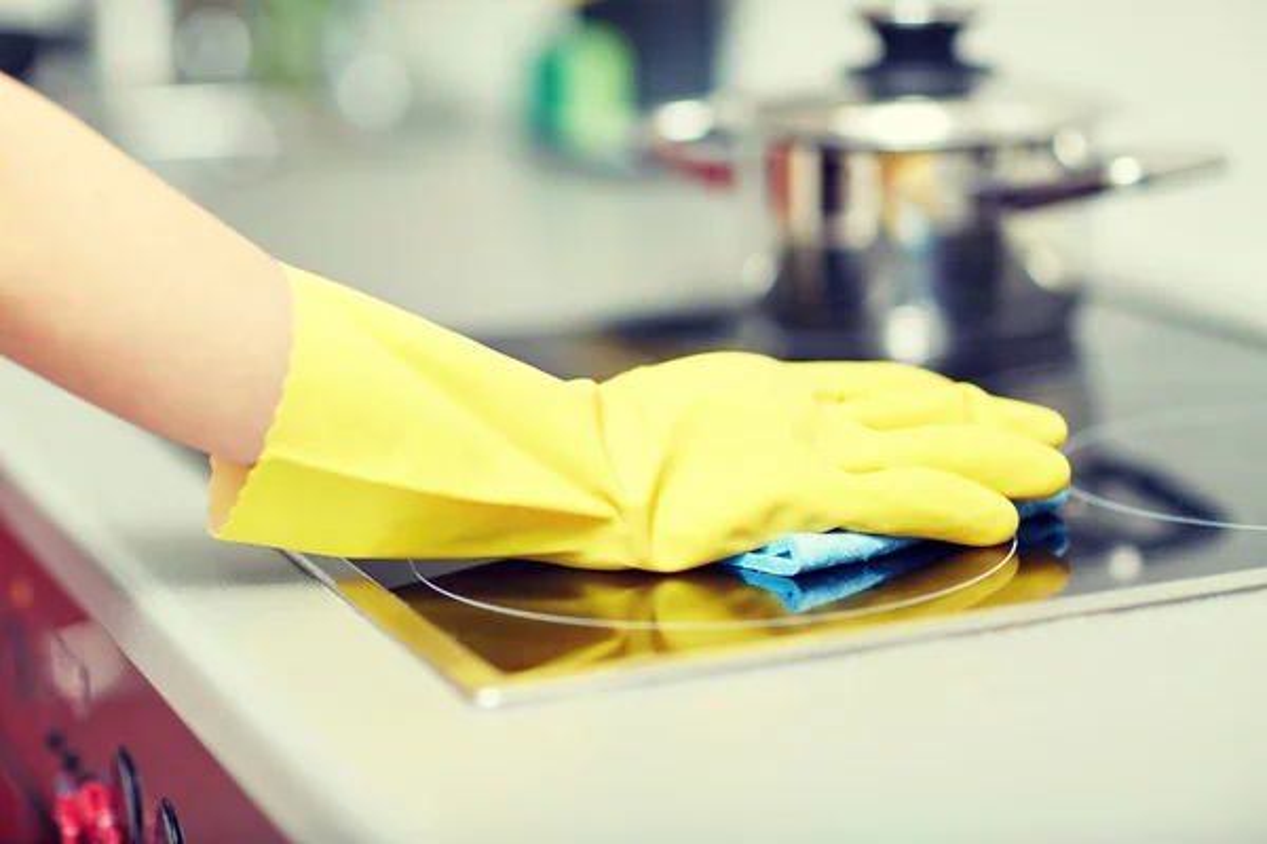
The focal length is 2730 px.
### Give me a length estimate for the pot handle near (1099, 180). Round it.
4 inches

